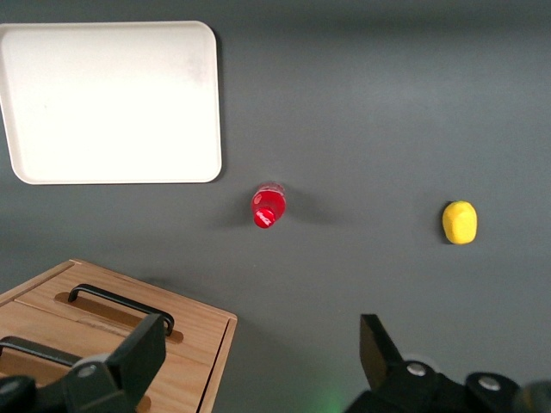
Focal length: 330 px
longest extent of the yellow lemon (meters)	0.076
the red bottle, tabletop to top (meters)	0.186
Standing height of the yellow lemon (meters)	0.041
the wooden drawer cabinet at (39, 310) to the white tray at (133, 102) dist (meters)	0.359
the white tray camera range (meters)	0.576
